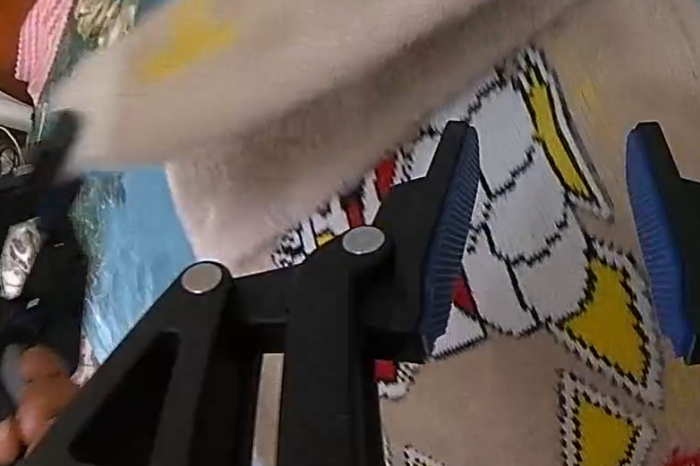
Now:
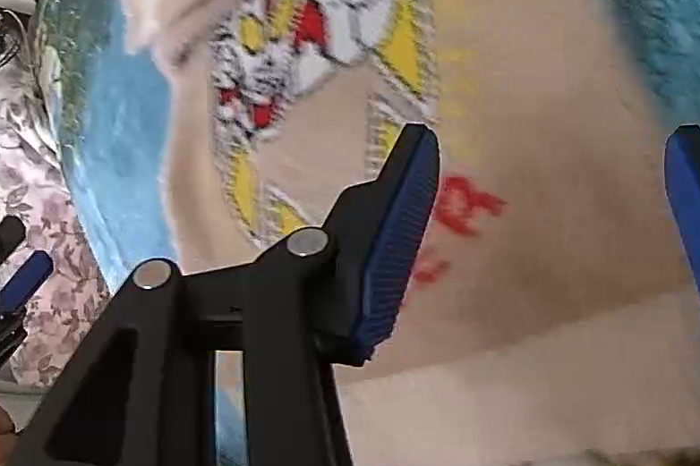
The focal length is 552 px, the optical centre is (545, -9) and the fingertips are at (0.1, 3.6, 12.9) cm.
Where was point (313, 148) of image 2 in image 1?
[468, 419]
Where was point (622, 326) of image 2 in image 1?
out of view
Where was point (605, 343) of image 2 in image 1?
out of view
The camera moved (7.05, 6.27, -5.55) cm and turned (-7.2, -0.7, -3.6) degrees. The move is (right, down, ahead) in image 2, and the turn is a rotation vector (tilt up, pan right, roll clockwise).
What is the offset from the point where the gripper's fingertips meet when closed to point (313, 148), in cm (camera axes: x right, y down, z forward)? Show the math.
In image 1: (468, 419)
Lens distortion: too large to triangulate
Depth ≈ 23.1 cm
Right of the camera ≈ -10.7 cm
Down from the camera ≈ 7.3 cm
Offset = (right, down, depth) - fingertips = (-10.7, 7.3, 23.1) - (0.1, 3.6, 12.9) = (-10.8, 3.7, 10.2) cm
Would closing now pinch that exact spot? no
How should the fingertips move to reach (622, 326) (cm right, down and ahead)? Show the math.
In image 1: out of view, so can't triangulate
Depth ≈ 14.6 cm
Right of the camera ≈ 2.4 cm
Down from the camera ≈ 10.3 cm
Offset = (right, down, depth) - fingertips = (2.4, 10.3, 14.6) - (0.1, 3.6, 12.9) = (2.3, 6.7, 1.7) cm
Would closing now pinch that exact spot? no
